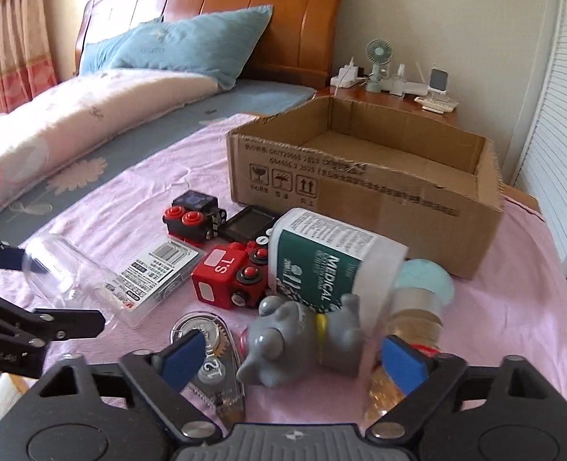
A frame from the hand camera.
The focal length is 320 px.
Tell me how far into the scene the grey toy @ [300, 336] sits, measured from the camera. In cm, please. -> 16.5 centimeters.
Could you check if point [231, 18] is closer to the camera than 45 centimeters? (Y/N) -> N.
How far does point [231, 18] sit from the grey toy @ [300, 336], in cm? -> 125.2 centimeters.
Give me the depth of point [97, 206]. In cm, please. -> 33.7 centimeters.
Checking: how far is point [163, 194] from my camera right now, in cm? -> 35.4 centimeters.
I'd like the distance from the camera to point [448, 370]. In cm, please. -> 7.4 centimeters.
